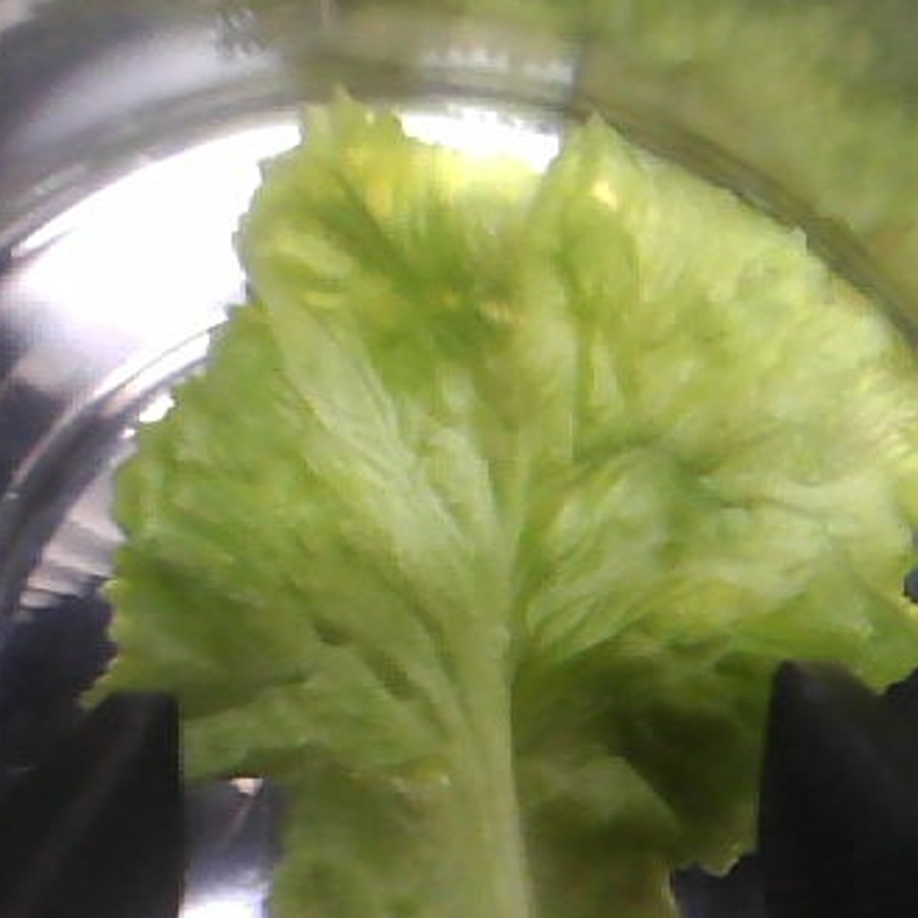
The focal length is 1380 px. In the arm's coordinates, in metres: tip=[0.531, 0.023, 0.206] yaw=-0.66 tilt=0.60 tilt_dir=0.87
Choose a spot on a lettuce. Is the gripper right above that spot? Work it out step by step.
Lettuce: at (537, 453)
Going straight down, the gripper lands at: (465, 760)
Gap right in the picture ≈ 0.007 m
Gap up in the picture ≈ 0.028 m
Picture right, in the arm's axes = (cos(yaw), sin(yaw)) = (cos(-0.66), sin(-0.66)) = (0.790, -0.613)
Picture up, in the arm's axes = (-sin(yaw), cos(yaw)) = (0.613, 0.790)
Move = gap right × picture right + gap up × picture up = 0.007 × (0.790, -0.613) + 0.028 × (0.613, 0.790) = (0.023, 0.018) m
Target = tip + move = (0.531, 0.023) + (0.023, 0.018) = (0.554, 0.041) m
Length of the move = √(0.023² + 0.018²) = 0.029 m
Lined up (within 0.02 m)? 0.029 ≥ 0.02, so no
